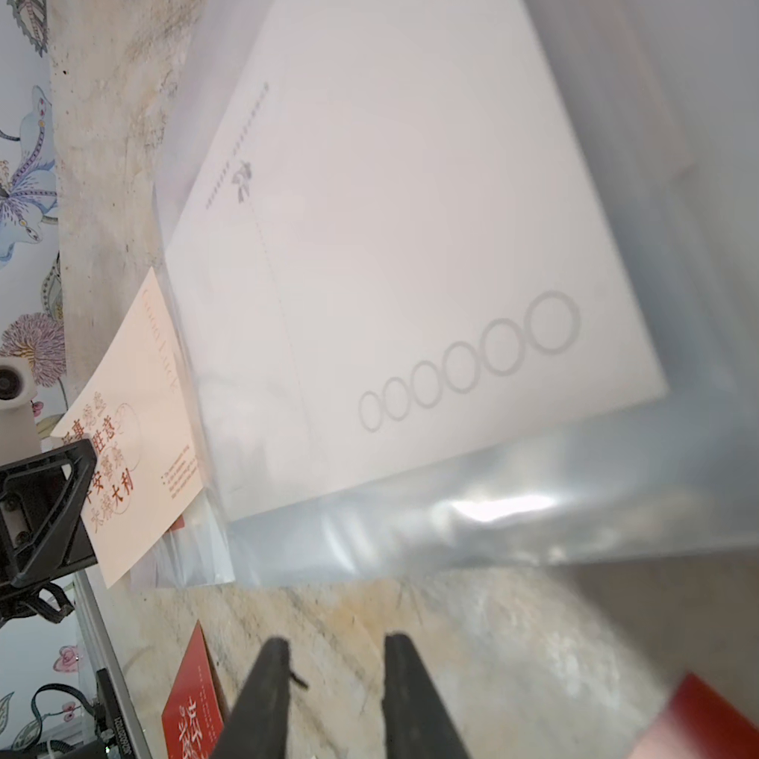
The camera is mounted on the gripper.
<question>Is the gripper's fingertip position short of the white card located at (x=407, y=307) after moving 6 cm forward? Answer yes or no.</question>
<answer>No.</answer>
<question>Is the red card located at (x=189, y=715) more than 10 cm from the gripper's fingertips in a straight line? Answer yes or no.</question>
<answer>Yes.</answer>
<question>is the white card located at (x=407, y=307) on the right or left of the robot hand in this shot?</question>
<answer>Right.</answer>
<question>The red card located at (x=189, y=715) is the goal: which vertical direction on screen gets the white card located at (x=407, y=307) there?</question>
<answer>Down.</answer>
